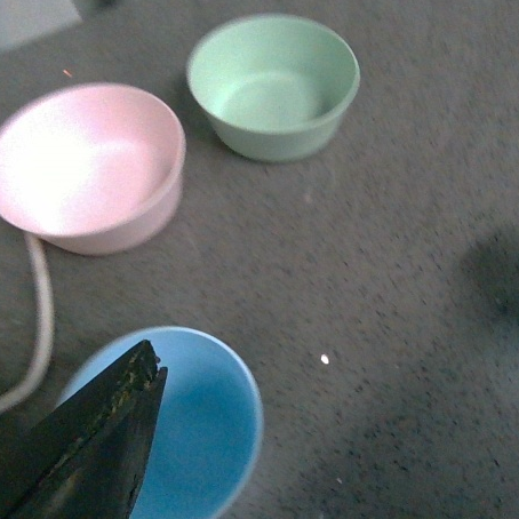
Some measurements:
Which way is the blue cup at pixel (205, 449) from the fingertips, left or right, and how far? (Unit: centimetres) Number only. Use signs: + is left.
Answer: +5.9
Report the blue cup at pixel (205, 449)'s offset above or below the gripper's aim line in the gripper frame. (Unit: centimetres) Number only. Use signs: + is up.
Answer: -14.2
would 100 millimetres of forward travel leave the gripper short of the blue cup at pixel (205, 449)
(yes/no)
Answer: No
